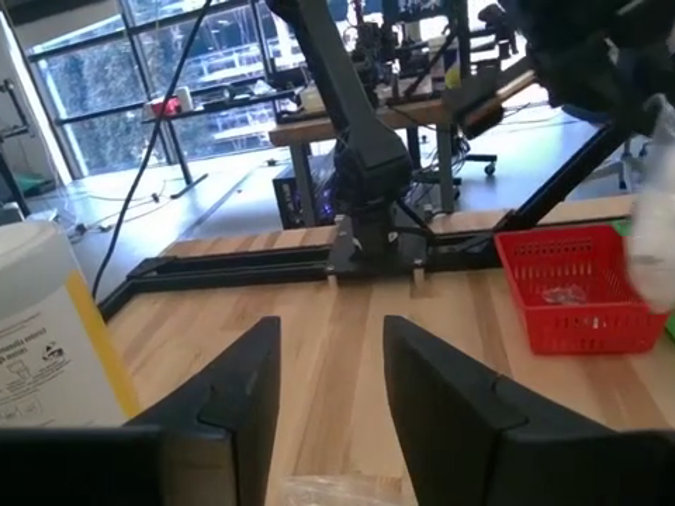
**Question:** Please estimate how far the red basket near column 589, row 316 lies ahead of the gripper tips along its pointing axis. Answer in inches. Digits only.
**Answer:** 8.9

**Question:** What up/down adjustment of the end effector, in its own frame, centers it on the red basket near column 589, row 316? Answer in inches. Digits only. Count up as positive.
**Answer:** -4.4

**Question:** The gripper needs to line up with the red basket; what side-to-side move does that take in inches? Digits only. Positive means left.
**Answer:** -8.7

